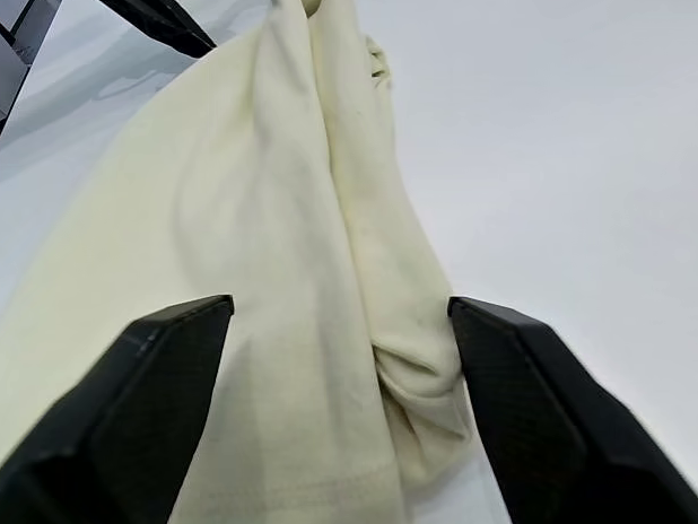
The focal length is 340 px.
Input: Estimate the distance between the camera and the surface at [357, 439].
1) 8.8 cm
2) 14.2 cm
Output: 1)
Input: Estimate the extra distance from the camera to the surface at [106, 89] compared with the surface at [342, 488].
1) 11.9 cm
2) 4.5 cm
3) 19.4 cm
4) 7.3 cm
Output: 3)
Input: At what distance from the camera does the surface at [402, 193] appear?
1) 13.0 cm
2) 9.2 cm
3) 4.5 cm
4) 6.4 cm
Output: 1)
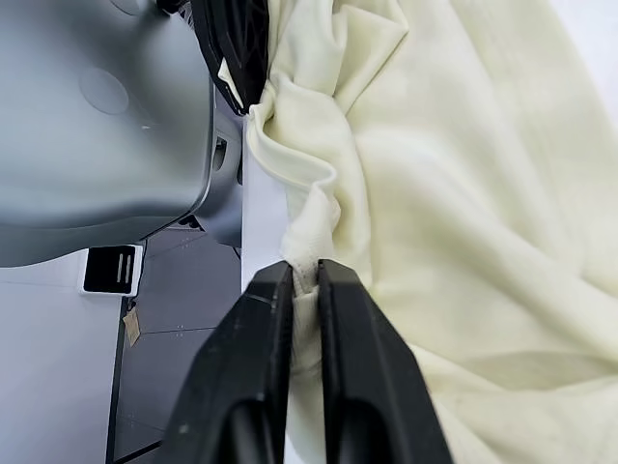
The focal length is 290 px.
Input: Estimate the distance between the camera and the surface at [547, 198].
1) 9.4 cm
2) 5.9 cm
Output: 1)
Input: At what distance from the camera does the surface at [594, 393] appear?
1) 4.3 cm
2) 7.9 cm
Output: 2)
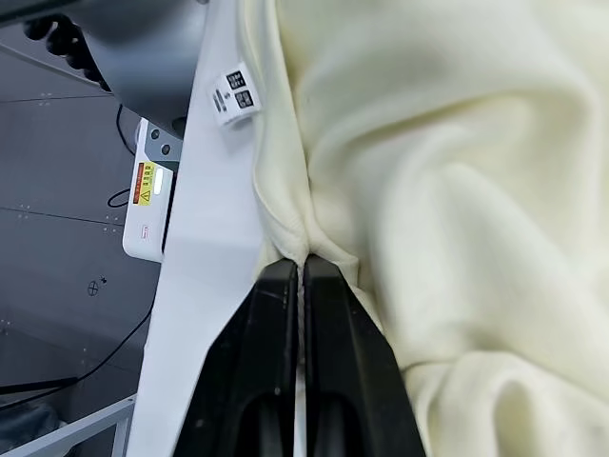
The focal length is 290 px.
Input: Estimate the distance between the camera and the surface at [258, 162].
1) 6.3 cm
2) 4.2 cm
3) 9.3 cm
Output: 3)
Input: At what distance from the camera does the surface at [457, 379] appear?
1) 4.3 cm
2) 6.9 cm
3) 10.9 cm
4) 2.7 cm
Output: 2)
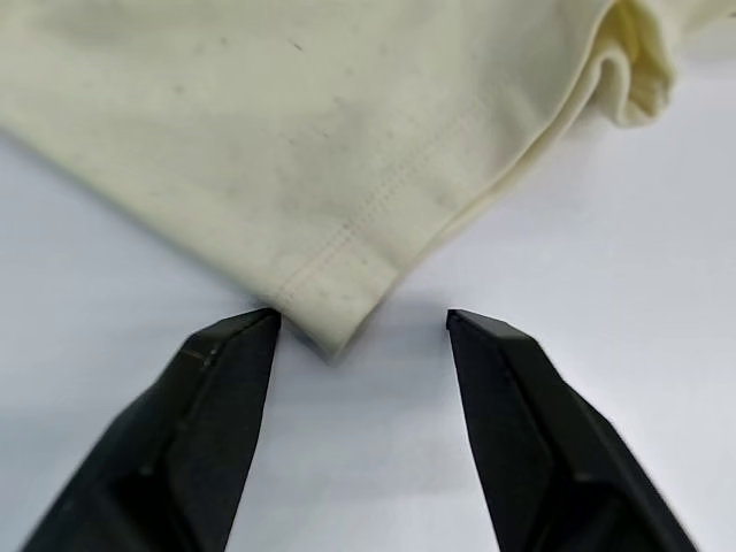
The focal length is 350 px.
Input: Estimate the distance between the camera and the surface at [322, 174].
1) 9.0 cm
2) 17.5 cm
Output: 1)
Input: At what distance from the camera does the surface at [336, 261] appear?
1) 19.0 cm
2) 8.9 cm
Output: 2)
